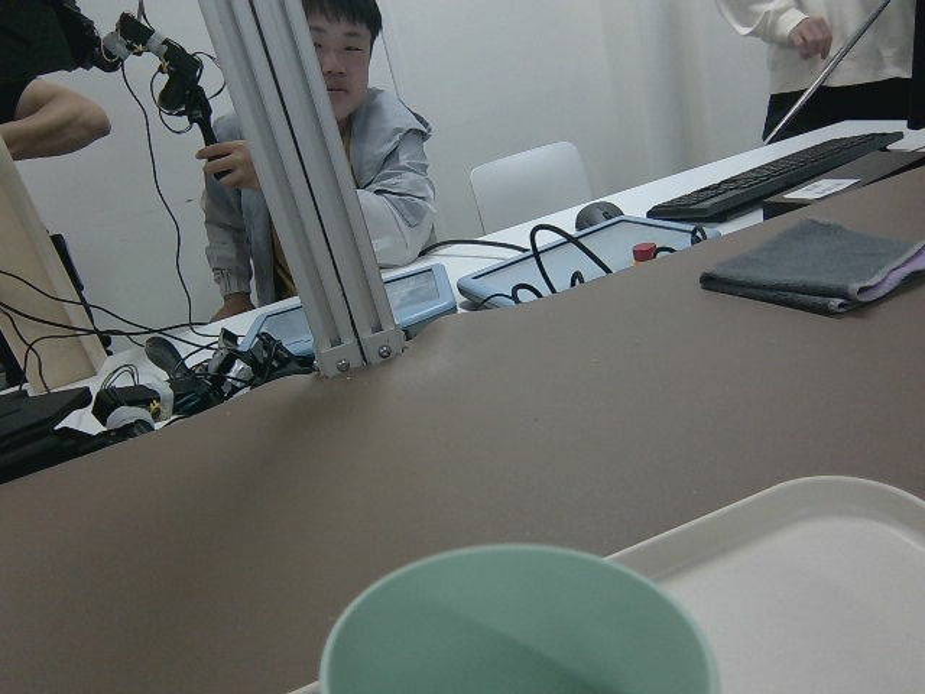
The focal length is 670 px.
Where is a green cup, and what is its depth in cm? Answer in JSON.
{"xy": [496, 618], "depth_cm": 18.7}
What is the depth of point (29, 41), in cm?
90.1
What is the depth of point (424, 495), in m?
0.35
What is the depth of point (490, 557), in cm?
18.6
